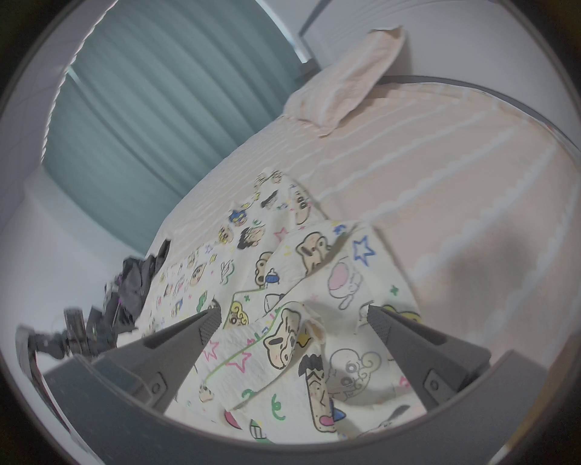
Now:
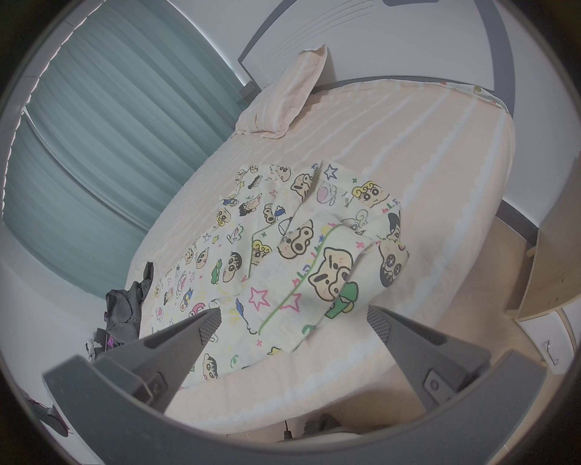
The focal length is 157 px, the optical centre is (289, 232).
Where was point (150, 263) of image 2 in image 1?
[167, 242]
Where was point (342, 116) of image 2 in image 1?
[413, 127]
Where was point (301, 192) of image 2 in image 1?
[309, 262]
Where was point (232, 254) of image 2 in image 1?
[214, 300]
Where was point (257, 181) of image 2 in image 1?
[272, 200]
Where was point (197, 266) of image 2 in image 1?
[191, 280]
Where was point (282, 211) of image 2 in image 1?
[276, 278]
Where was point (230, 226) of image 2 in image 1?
[229, 250]
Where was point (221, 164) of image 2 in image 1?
[256, 150]
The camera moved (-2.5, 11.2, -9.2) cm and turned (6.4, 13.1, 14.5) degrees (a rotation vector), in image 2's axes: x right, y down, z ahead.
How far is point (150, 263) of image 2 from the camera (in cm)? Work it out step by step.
Same point in image 1: (167, 242)
Lens distortion: too large to triangulate
Estimated depth ≈ 54.6 cm
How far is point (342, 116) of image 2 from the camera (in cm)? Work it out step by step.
Same point in image 1: (413, 127)
Lens distortion: too large to triangulate
Estimated depth ≈ 35.3 cm
